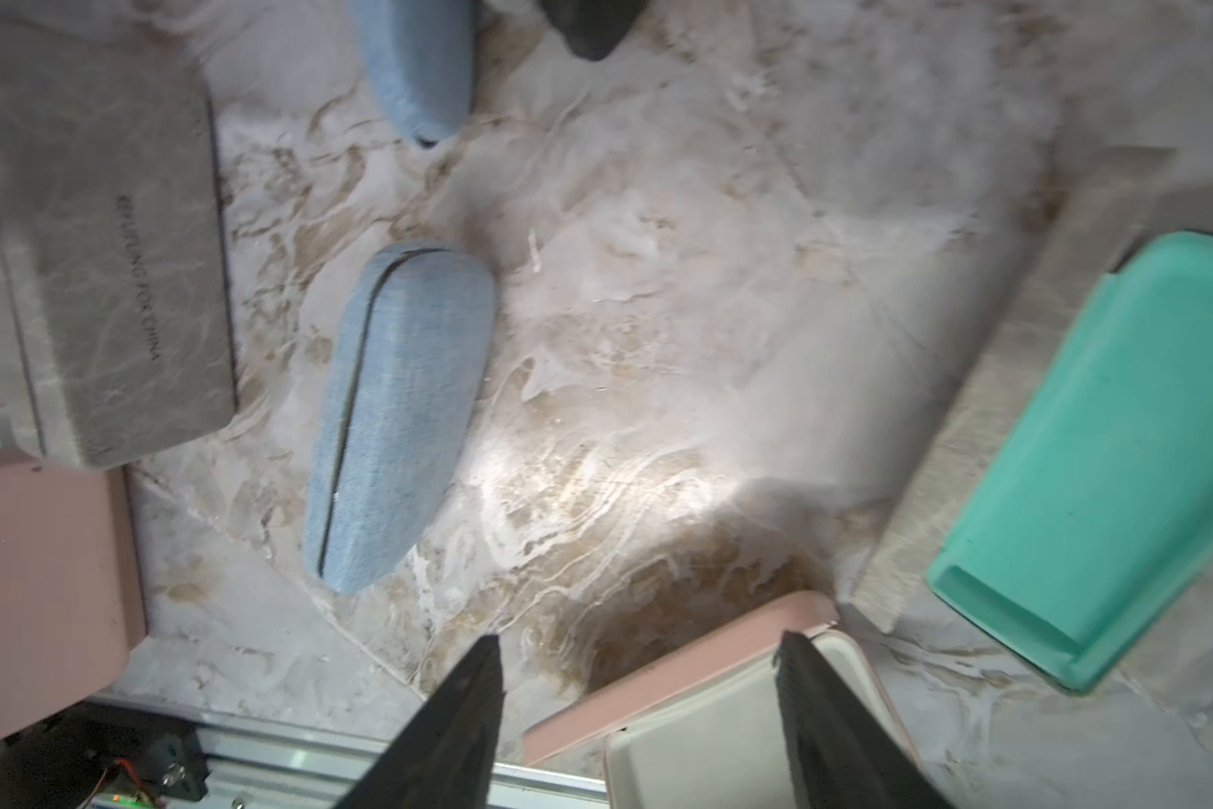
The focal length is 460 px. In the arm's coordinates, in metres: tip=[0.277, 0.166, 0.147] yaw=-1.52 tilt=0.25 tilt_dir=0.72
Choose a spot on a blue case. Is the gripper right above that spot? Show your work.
Blue case: at (410, 354)
Where the gripper would land: (689, 433)
Gap right in the picture ≈ -0.101 m
Gap up in the picture ≈ 0.044 m
Picture right, in the arm's axes = (cos(yaw), sin(yaw)) = (cos(-1.52), sin(-1.52)) = (0.051, -0.999)
Picture up, in the arm's axes = (-sin(yaw), cos(yaw)) = (0.999, 0.051)
Move = gap right × picture right + gap up × picture up = -0.101 × (0.051, -0.999) + 0.044 × (0.999, 0.051) = (0.039, 0.103) m
Target = tip + move = (0.277, 0.166) + (0.039, 0.103) = (0.316, 0.269) m
Distance to move = √(0.039² + 0.103²) = 0.110 m
Lined up (within 0.02 m)? 0.110 ≥ 0.02, so no
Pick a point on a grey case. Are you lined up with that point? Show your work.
Grey case: at (115, 337)
Where the gripper would land: (689, 433)
Gap right in the picture ≈ -0.238 m
Gap up in the picture ≈ 0.046 m
Picture right, in the arm's axes = (cos(yaw), sin(yaw)) = (cos(-1.52), sin(-1.52)) = (0.051, -0.999)
Picture up, in the arm's axes = (-sin(yaw), cos(yaw)) = (0.999, 0.051)
Move = gap right × picture right + gap up × picture up = -0.238 × (0.051, -0.999) + 0.046 × (0.999, 0.051) = (0.034, 0.240) m
Target = tip + move = (0.277, 0.166) + (0.034, 0.240) = (0.311, 0.406) m
Distance to move = √(0.034² + 0.240²) = 0.242 m
Lined up (within 0.02 m)? 0.242 ≥ 0.02, so no
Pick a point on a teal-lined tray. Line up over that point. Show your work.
Teal-lined tray: at (1157, 439)
Where the gripper would land: (689, 433)
Gap right in the picture ≈ 0.180 m
Gap up in the picture ≈ 0.015 m
Picture right, in the arm's axes = (cos(yaw), sin(yaw)) = (cos(-1.52), sin(-1.52)) = (0.051, -0.999)
Picture up, in the arm's axes = (-sin(yaw), cos(yaw)) = (0.999, 0.051)
Move = gap right × picture right + gap up × picture up = 0.180 × (0.051, -0.999) + 0.015 × (0.999, 0.051) = (0.024, -0.179) m
Target = tip + move = (0.277, 0.166) + (0.024, -0.179) = (0.301, -0.013) m
Distance to move = √(0.024² + (-0.179)²) = 0.181 m
Already lined up (within 0.02 m)? 0.181 ≥ 0.02, so no
